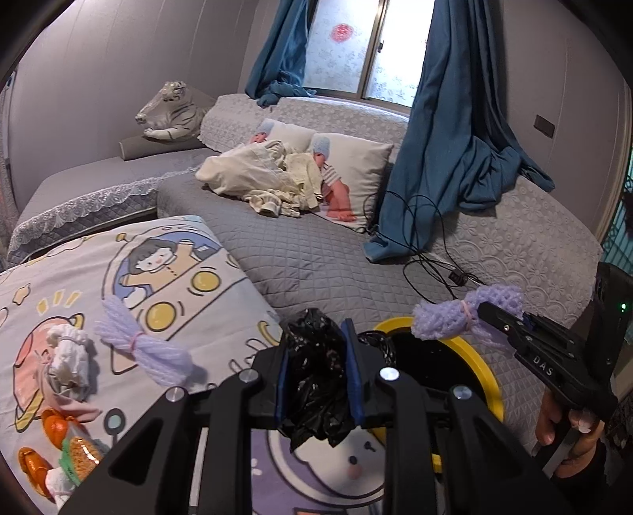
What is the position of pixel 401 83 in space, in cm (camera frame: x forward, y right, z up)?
(116.4, 54.9, 120.4)

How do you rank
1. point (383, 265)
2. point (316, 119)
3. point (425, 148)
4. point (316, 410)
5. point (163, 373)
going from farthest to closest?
point (316, 119)
point (425, 148)
point (383, 265)
point (163, 373)
point (316, 410)

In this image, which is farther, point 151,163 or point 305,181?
point 151,163

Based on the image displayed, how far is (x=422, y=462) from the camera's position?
0.127ft

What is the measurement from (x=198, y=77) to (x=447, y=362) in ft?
8.249

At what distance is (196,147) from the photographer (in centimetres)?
162.5

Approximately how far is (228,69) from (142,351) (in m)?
2.510

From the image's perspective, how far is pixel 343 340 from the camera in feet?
0.333

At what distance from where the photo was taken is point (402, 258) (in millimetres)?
810

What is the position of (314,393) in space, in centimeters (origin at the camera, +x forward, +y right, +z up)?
(8.8, -0.1, -4.9)

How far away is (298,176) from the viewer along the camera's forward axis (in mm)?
923

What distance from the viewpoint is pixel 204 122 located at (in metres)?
1.601

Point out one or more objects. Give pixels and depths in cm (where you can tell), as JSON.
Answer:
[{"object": "white tissue", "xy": [71, 359]}, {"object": "charger", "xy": [457, 277], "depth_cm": 75.7}, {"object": "plush tiger", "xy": [170, 115], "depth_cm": 137.2}, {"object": "yellow-rimmed bin", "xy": [493, 388], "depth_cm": 29.1}, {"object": "purple foam net", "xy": [463, 317]}, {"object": "crumpled black plastic bag", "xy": [317, 380], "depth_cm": 9.2}]

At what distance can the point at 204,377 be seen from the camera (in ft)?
0.715

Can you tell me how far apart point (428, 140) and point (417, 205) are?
0.283m

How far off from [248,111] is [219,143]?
1.099 feet

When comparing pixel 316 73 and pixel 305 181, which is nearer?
pixel 305 181

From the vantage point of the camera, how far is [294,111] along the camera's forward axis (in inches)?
46.72
